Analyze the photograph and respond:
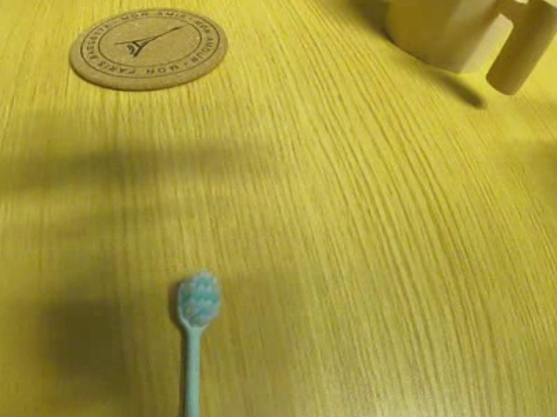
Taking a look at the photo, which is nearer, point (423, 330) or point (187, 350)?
point (187, 350)

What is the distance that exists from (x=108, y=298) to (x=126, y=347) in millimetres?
24

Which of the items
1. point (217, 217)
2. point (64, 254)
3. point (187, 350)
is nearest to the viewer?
point (187, 350)

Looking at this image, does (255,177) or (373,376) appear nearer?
(373,376)

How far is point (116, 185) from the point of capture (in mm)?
191

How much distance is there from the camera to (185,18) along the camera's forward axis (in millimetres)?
271

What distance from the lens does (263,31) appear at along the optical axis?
0.27 meters

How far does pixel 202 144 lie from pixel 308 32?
0.14 m

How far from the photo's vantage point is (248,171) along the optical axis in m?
0.21

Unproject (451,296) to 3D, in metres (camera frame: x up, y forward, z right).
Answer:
(-0.041, 0.189, 0.080)

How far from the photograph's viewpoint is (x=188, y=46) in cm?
25.4

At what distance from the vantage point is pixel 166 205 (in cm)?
19.0

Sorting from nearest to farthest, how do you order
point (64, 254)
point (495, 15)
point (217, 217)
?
point (64, 254) < point (217, 217) < point (495, 15)

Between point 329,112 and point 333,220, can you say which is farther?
point 329,112

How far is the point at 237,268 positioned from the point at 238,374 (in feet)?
0.16

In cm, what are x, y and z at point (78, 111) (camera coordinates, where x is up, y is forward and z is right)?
(6.3, 21.4, -10.2)

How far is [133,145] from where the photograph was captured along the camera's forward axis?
8.09 inches

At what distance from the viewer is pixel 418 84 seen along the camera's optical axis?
0.27m

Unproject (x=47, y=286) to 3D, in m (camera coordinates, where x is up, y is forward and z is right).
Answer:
(-0.034, 0.160, -0.094)

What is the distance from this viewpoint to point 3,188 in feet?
0.60

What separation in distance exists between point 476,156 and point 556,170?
7.0cm

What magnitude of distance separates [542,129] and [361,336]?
0.23 m

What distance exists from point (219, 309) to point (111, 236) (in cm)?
5.9
